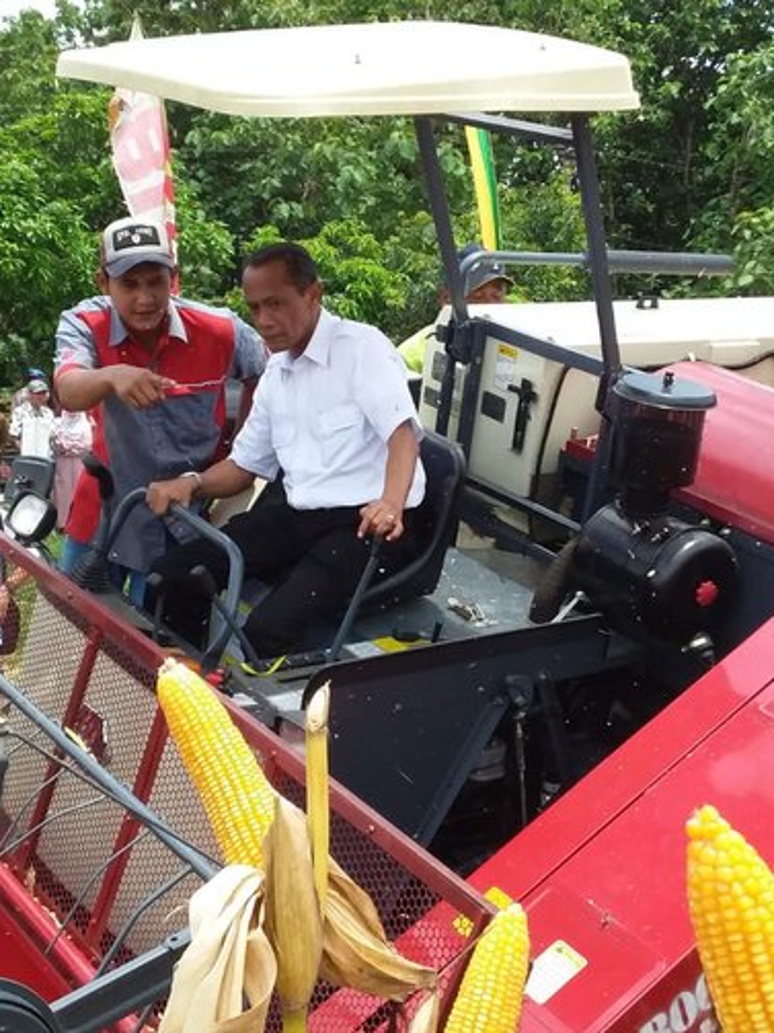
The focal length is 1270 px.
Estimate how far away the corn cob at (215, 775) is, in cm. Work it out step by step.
Edges: (172, 658), (261, 867)
Actual size ~ 30.7 cm
Size in the image = sqrt((261 - 172)**2 + (867 - 658)**2) = 227 px
Depth = focal length * actual size / size in the image = 1270 * 30.7 / 227 = 171.8 cm
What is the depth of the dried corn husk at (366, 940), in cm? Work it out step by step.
Edges: (329, 864), (435, 986)
Actual size ~ 19.7 cm
Size in the image = sqrt((435 - 329)**2 + (986 - 864)**2) = 162 px
Depth = focal length * actual size / size in the image = 1270 * 19.7 / 162 = 154.4 cm
